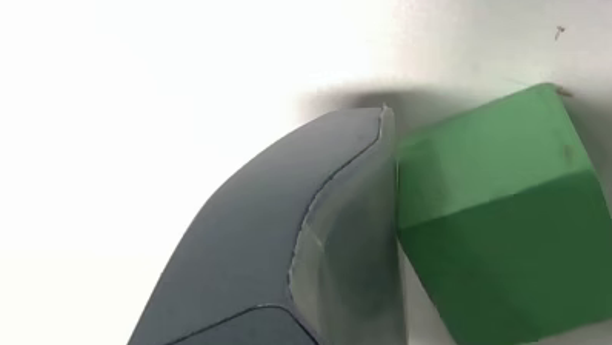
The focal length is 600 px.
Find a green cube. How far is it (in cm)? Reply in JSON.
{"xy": [515, 222], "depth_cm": 12.0}
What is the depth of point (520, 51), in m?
0.138
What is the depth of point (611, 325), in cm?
18.2
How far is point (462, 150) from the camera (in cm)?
13.1
